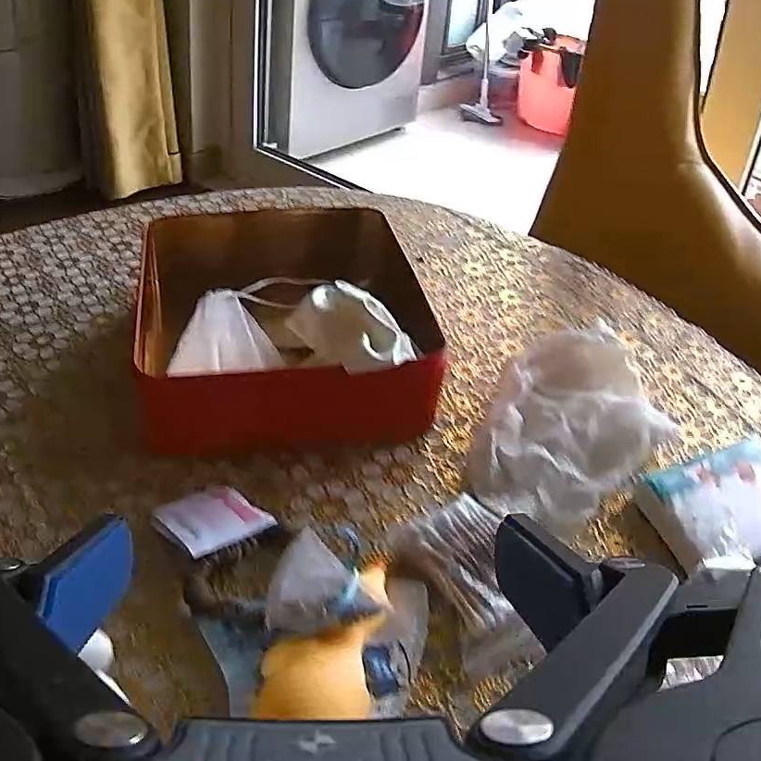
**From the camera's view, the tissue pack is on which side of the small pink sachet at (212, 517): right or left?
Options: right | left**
right

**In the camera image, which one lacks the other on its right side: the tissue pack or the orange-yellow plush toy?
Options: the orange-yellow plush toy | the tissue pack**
the tissue pack

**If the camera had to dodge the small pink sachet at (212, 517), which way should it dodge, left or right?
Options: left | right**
right

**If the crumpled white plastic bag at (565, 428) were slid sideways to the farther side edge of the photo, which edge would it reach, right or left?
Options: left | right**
left

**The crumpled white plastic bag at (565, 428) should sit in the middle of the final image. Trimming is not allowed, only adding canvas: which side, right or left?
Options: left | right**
right

